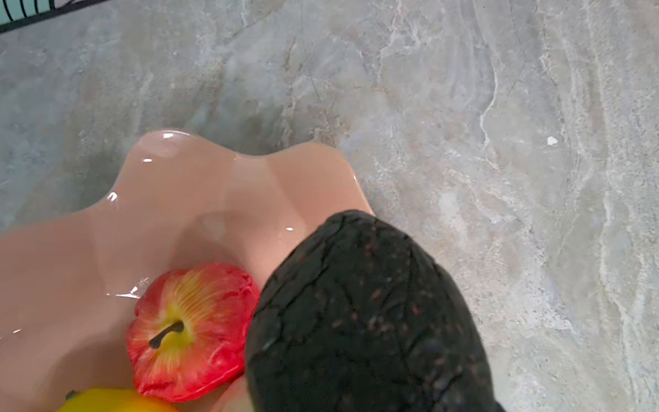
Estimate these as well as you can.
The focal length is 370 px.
Depth check: which is nearer the camera, pixel 313,401 or pixel 37,114? -> Pixel 313,401.
Please give distance of pixel 346,87 from pixel 313,401. -> 266 millimetres.
Say how far pixel 37,114 is from pixel 425,56. -> 300 millimetres.
How far from the camera would you say pixel 237,387 is? -> 199 millimetres.
Are the camera and pixel 461,162 separated by more than 530 millimetres? -> No.
How far away from the viewer does pixel 425,56 sit? -> 307 millimetres.
